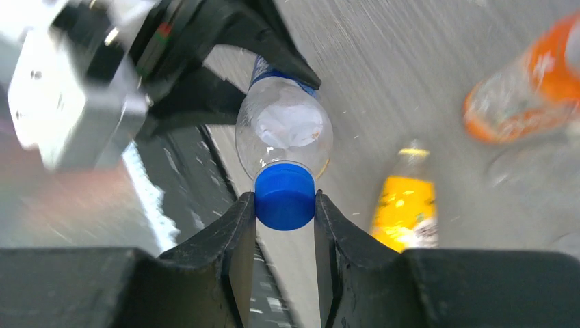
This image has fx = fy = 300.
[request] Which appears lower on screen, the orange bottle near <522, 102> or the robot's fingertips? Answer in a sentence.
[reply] In the picture, the robot's fingertips appear lower than the orange bottle near <522, 102>.
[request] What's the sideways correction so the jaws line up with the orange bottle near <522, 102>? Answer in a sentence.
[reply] With respect to the gripper tips, the lateral displacement of the orange bottle near <522, 102> is 18 cm right.
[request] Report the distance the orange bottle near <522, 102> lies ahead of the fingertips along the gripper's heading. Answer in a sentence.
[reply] Counting only the direction the gripper points, the orange bottle near <522, 102> is ahead of the jaw tips by 10 cm.
